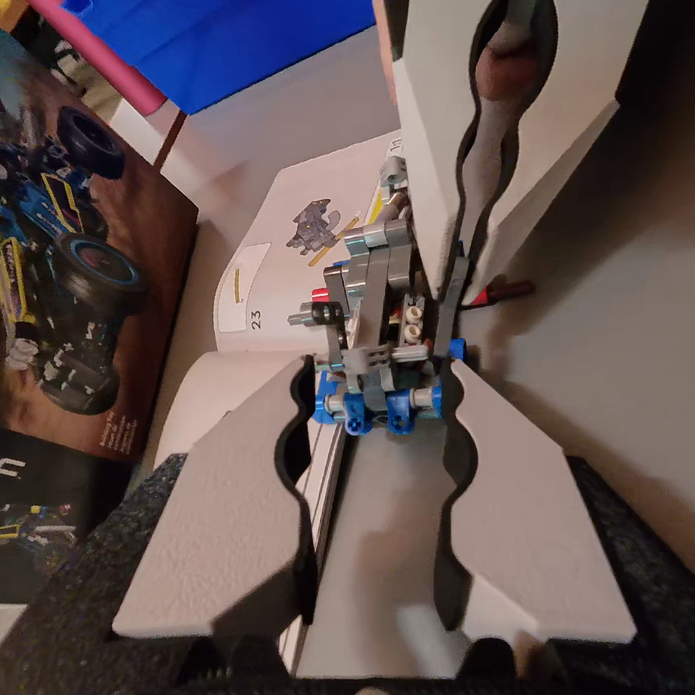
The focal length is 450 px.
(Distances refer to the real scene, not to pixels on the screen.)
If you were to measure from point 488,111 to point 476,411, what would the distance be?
0.183 m

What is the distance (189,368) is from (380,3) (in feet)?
0.568

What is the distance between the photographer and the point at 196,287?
0.302 metres

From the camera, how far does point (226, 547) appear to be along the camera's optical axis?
0.072 m

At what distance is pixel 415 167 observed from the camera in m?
0.138

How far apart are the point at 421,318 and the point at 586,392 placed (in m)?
0.060

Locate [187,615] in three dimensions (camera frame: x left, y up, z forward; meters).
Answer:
(0.023, -0.039, 0.061)

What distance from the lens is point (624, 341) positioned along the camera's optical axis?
0.462 feet

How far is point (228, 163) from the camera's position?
361 mm

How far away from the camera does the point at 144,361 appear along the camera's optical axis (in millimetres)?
265

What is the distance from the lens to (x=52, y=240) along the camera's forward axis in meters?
0.241

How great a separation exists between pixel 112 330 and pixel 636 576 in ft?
0.849

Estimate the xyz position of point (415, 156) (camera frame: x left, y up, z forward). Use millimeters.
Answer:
(-20, 53, 137)

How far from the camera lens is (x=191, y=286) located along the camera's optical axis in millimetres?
305

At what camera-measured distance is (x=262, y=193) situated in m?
0.313

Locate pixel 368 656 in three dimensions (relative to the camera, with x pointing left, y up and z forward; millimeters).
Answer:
(-7, -101, 133)

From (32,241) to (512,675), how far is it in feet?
0.866
